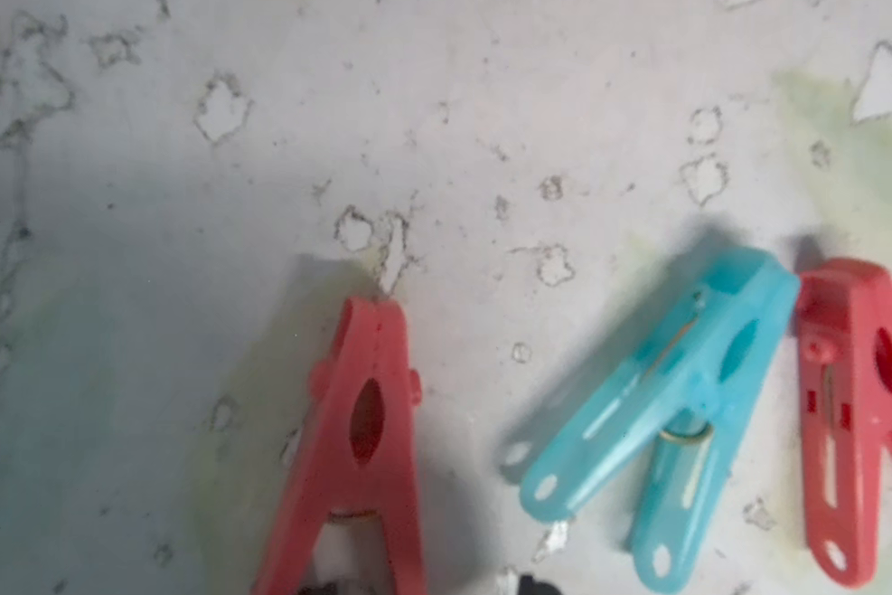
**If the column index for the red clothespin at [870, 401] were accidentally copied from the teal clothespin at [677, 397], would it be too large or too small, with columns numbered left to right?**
Too small.

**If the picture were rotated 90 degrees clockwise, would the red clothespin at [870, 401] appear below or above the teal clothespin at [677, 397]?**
Below.

